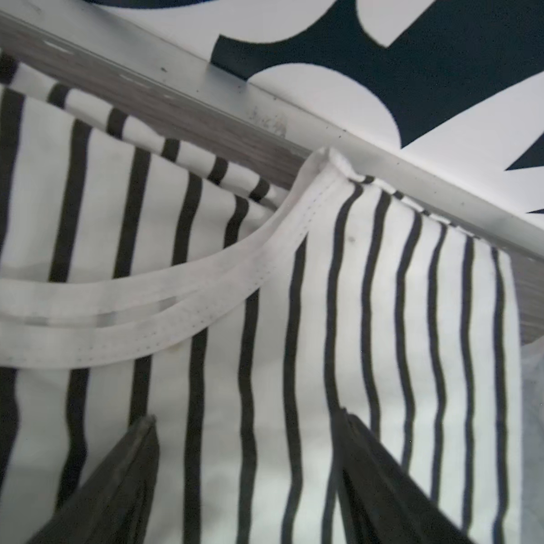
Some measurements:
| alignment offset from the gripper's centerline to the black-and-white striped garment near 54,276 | 5.9 cm to the left and 4.1 cm up |
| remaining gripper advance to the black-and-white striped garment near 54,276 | 2.4 cm |
